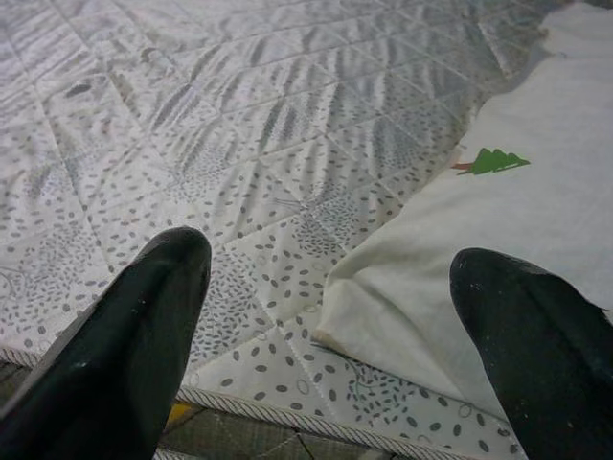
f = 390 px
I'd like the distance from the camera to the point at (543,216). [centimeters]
About 25.3 cm.
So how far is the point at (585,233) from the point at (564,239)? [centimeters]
About 1.2 cm.
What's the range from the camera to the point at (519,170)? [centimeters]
About 27.9 cm.
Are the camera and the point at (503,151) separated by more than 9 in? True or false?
True.
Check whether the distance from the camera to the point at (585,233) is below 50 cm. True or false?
True.
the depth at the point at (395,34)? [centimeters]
About 70.4 cm.
